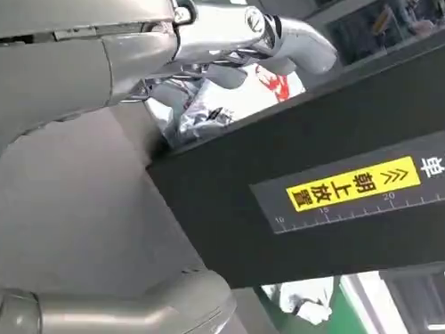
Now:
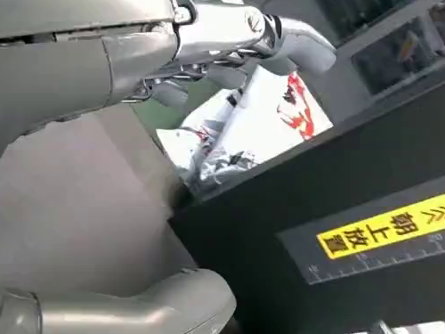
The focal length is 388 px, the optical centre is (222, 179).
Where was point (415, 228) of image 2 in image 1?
[373, 187]
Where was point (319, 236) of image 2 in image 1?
[288, 190]
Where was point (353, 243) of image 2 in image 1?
[318, 198]
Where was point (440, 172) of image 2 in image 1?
[400, 138]
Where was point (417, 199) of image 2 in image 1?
[378, 162]
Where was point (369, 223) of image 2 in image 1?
[334, 180]
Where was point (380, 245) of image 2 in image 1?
[341, 200]
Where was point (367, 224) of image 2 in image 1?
[331, 181]
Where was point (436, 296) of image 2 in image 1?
[384, 247]
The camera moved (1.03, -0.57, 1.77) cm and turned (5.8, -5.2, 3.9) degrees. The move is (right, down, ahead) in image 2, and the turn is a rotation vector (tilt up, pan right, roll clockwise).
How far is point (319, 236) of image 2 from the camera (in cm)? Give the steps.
Same point in image 1: (288, 190)
Lens distortion: small
Corrected for the turn = (288, 190) rotated by (-5.8, 5.2, -3.9) degrees = (328, 224)
Parallax in y = 224 - 236 = -12 px
Pixels from centre = 224 - 179 = 45 px
Depth = (focal length · move down - pixels from centre · move ahead) / parallax = (388 · (-0.57) - 45 · 1.77) / (-12) = (-221.16 - 79.65) / (-12) = -300.81 / (-12) = 25.1 cm
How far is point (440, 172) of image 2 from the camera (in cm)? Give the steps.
Same point in image 1: (400, 138)
Lens distortion: small
Corrected for the turn = (400, 138) rotated by (-5.8, 5.2, -3.9) degrees = (441, 163)
Parallax in y = 163 - 172 = -9 px, too small to triangulate
Estimated depth ≈ 20.1 cm
